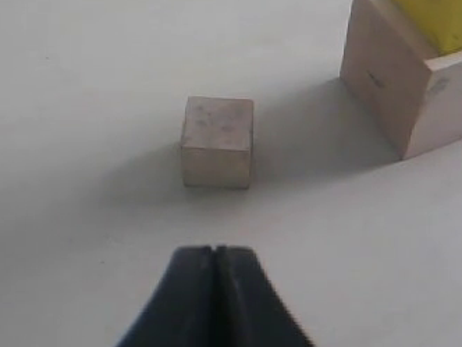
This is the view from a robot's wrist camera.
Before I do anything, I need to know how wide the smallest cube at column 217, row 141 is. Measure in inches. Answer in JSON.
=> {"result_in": 1.6}
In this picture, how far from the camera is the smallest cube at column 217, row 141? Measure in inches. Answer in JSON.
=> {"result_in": 15.2}
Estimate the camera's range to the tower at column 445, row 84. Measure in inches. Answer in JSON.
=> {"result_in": 14.9}
